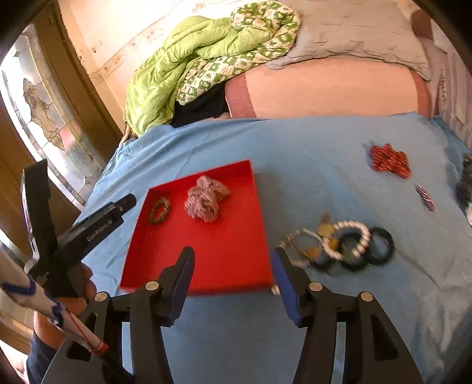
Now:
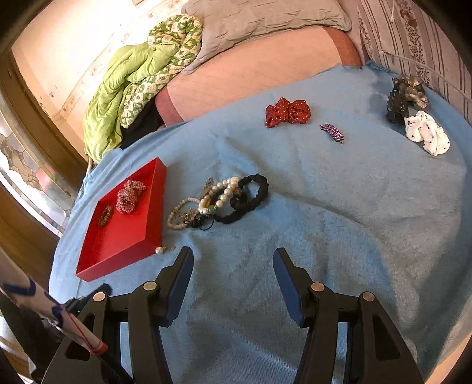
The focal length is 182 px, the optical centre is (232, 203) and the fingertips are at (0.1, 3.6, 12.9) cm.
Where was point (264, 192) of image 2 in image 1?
[390, 251]
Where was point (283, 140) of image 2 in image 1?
[390, 192]
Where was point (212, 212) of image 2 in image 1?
[344, 259]
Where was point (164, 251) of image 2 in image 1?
[280, 291]
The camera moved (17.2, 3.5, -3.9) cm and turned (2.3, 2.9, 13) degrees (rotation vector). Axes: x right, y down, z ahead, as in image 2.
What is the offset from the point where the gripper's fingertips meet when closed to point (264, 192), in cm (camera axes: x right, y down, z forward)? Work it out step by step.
Same point in image 1: (390, 251)
Lens distortion: too large to triangulate
Depth ~ 20.9 cm
Right of the camera = (x - centre x) * depth / focal length = (264 - 232) * 20.9 / 182 = 3.7 cm
Down from the camera = (y - centre y) * depth / focal length = (192 - 203) * 20.9 / 182 = -1.3 cm
From the fingertips = (right, down, depth) - fingertips = (3.7, -1.3, 20.9) - (0.1, 3.6, 12.9) = (3.6, -4.9, 8.0) cm
Between the fingers? no
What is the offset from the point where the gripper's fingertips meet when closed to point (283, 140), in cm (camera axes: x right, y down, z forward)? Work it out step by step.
Same point in image 1: (390, 192)
Lens distortion: too large to triangulate
Depth ~ 28.7 cm
Right of the camera ~ 8.6 cm
Down from the camera ~ -10.8 cm
From the fingertips = (right, down, depth) - fingertips = (8.6, -10.8, 28.7) - (0.1, 3.6, 12.9) = (8.5, -14.4, 15.8) cm
Between the fingers? no
